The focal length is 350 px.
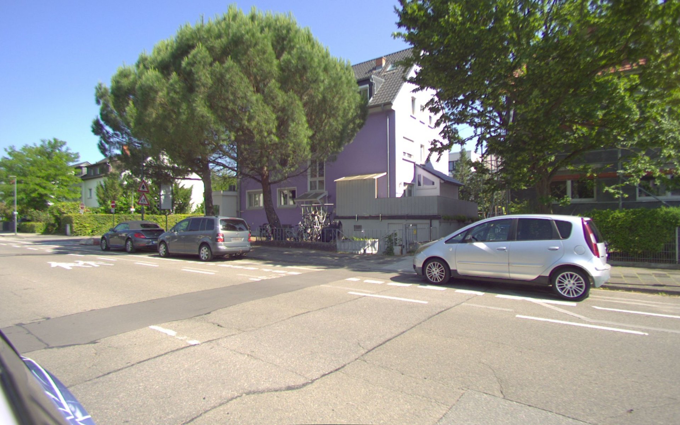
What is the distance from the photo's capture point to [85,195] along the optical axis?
150ft

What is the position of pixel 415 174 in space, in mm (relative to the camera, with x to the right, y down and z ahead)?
(5170, -2258, 22509)

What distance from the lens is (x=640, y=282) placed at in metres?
7.67

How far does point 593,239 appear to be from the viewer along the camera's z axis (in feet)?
20.6

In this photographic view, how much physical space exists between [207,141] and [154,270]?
563cm

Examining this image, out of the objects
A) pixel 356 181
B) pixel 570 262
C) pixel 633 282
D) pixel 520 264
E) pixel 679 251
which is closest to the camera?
pixel 570 262

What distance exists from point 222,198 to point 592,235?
25.0 metres

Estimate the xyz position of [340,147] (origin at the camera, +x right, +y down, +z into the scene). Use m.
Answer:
(0.23, -2.70, 15.41)

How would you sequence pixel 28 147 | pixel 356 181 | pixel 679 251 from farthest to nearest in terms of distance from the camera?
pixel 28 147 > pixel 356 181 > pixel 679 251

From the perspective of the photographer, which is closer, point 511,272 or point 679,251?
point 511,272

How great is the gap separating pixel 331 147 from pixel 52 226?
35493 millimetres

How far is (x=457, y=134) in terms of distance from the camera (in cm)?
1458

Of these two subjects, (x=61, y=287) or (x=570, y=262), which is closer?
(x=570, y=262)

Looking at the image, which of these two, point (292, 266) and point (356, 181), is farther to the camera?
point (356, 181)

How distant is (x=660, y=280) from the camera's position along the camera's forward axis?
785 cm

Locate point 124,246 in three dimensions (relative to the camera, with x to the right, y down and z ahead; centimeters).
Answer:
(-955, 155, 1602)

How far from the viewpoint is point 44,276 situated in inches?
375

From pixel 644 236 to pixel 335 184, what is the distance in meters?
14.3

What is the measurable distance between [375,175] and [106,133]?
1706 centimetres

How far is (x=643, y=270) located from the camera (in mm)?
8842

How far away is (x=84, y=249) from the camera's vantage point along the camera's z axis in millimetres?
19825

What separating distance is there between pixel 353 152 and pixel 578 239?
648 inches

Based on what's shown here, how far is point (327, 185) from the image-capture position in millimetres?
23088
